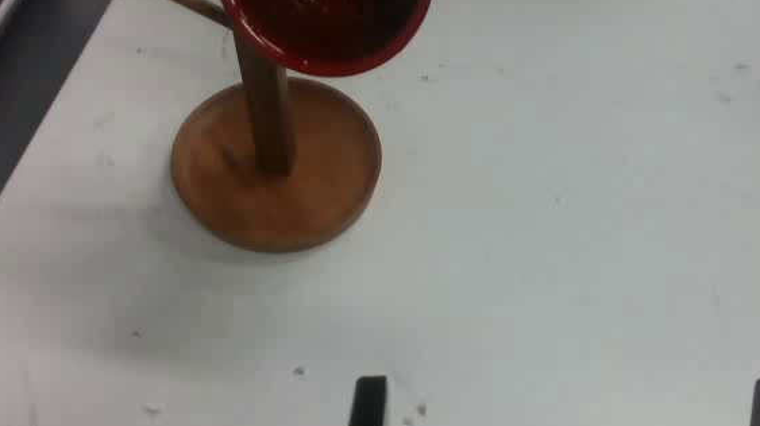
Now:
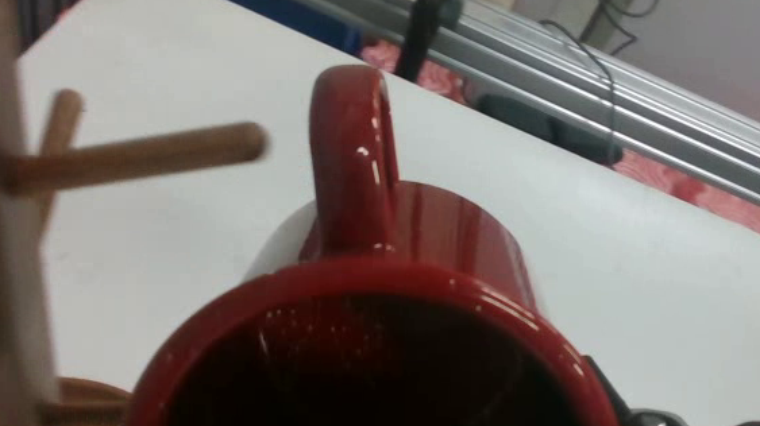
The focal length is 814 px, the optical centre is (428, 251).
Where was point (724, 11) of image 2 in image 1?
out of view
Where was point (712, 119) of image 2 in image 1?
out of view
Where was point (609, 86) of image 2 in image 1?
out of view
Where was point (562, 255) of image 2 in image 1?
out of view
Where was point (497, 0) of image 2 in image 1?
out of view
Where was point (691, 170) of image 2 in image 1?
out of view
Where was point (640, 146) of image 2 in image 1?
out of view
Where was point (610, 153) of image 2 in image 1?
out of view
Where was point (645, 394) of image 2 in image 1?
[699, 37]
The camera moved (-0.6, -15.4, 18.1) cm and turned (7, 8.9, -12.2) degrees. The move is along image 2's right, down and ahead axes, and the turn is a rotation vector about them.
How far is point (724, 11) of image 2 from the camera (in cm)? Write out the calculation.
In image 1: out of view, so can't triangulate
Depth ≈ 100.9 cm
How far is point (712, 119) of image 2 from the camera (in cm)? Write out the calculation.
In image 1: out of view, so can't triangulate
Depth ≈ 90.6 cm
